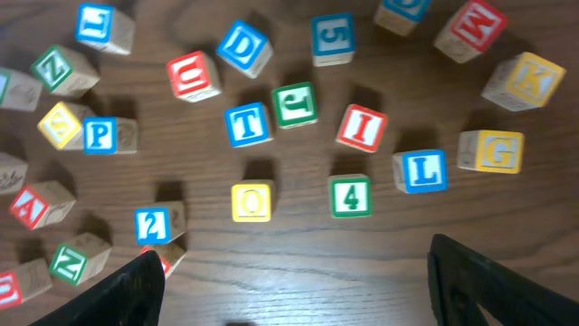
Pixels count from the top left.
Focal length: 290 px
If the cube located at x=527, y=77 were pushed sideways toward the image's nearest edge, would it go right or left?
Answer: Right
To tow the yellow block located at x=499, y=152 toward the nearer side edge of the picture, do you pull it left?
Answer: No
